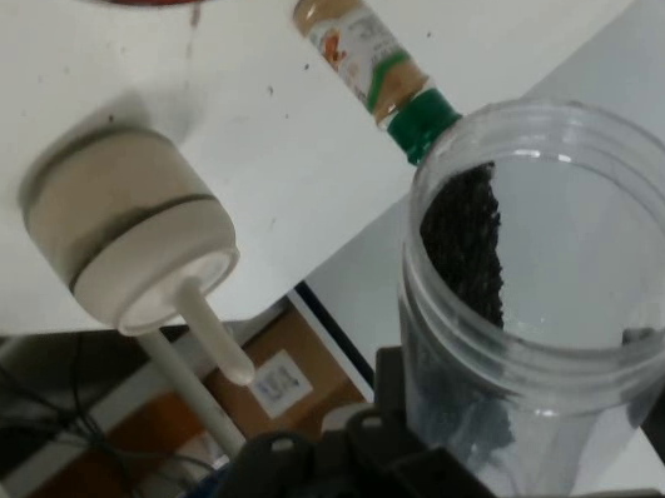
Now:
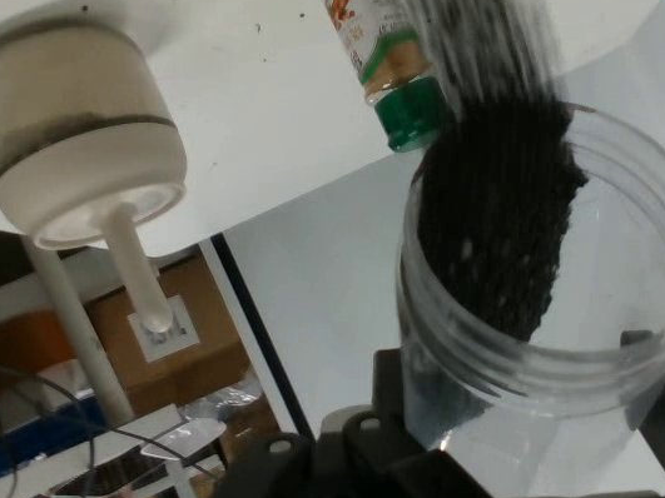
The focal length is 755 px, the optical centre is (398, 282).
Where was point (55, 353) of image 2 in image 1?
[187, 429]
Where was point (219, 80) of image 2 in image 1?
[251, 145]
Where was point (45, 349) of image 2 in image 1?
[176, 428]
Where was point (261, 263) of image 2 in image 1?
[347, 300]
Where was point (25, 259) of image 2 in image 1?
[140, 351]
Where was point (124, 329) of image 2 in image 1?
[243, 393]
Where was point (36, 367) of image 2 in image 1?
[173, 446]
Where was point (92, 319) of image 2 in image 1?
[210, 390]
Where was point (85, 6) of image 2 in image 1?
[111, 116]
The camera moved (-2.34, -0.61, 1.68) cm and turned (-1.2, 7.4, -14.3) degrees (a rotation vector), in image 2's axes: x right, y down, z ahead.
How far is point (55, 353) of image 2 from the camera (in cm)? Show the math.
Match in image 1: (187, 429)
Lens distortion: small
With the camera's turn undone = (187, 429) rotated by (1.2, -7.4, 14.3) degrees = (49, 348)
Shift in x = 49 - 55 = -6 px, too small to triangulate
Estimated depth ≈ 122.3 cm
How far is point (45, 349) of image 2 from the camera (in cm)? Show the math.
Match in image 1: (176, 428)
Lens distortion: small
With the camera's turn undone = (176, 428) rotated by (1.2, -7.4, 14.3) degrees = (38, 344)
Shift in x = 38 - 45 = -7 px, too small to triangulate
Estimated depth ≈ 122.4 cm
